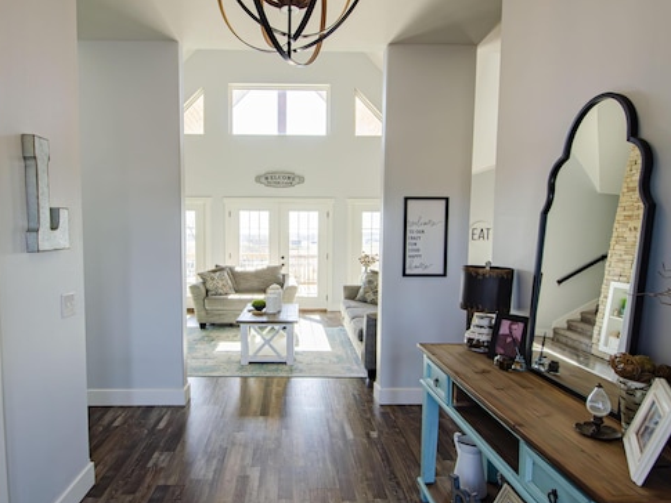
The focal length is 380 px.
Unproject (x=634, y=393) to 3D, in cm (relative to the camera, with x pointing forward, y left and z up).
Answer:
(126, -90, -43)

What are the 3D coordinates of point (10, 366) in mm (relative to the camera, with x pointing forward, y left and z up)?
(1491, 1413, -502)

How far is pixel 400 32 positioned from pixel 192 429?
3559 mm

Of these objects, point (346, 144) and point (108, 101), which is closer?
point (108, 101)

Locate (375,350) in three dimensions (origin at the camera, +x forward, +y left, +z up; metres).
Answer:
(4.01, -0.39, -1.03)

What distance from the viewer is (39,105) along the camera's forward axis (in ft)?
5.47

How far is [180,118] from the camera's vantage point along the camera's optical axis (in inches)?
121

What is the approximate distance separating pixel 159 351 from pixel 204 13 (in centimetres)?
274

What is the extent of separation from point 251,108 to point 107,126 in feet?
13.2

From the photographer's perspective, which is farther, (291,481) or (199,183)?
(199,183)

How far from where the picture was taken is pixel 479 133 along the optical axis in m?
5.56

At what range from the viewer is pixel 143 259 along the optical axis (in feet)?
10.0

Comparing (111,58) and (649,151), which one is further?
(111,58)

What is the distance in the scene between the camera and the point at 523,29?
209cm

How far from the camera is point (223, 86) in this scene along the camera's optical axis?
643 centimetres

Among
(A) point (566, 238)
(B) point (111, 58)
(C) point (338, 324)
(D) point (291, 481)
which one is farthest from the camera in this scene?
(C) point (338, 324)

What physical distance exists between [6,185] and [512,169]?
97.4 inches

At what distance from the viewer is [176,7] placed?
259cm

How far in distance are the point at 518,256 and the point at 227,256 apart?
5.55 meters

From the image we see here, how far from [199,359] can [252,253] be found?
9.40ft

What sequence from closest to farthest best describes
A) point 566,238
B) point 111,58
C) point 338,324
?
point 566,238
point 111,58
point 338,324

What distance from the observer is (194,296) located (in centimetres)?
551

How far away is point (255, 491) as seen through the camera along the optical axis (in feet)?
7.26
